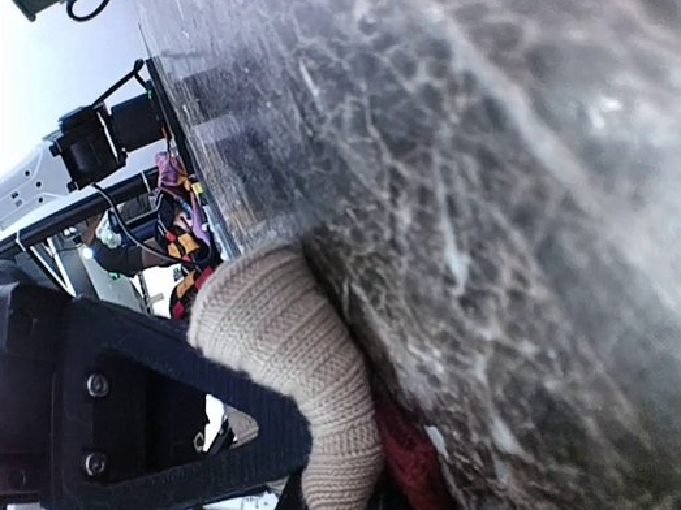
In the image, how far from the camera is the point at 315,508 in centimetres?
7.0

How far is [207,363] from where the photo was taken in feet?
0.32

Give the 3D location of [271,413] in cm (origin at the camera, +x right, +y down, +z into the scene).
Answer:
(-1.5, 3.3, 9.0)

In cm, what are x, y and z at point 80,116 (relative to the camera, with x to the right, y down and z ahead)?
(-29.5, -16.2, 43.3)

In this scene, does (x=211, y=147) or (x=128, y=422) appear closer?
(x=128, y=422)

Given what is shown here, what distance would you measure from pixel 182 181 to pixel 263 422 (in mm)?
638

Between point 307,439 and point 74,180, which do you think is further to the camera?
point 74,180

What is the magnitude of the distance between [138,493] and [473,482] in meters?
0.08

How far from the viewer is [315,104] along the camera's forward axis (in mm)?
57

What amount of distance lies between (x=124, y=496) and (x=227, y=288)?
0.203 feet

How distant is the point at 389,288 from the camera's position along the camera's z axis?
61 millimetres

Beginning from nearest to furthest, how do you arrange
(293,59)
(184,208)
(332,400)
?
(293,59) < (332,400) < (184,208)

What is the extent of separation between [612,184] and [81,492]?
0.411 ft

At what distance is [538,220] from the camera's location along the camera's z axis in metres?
0.03

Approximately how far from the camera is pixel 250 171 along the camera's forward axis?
126mm

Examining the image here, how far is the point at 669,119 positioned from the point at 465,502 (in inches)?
2.87

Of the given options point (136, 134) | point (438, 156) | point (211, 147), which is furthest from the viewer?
point (136, 134)

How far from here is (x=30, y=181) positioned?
15.49 inches

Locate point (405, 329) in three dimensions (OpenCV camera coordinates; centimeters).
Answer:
(0.9, 1.0, 6.2)

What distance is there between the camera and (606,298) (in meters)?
0.02

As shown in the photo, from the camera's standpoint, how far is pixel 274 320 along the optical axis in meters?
0.08

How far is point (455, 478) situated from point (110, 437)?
0.293 feet

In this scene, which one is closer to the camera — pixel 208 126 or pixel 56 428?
pixel 56 428
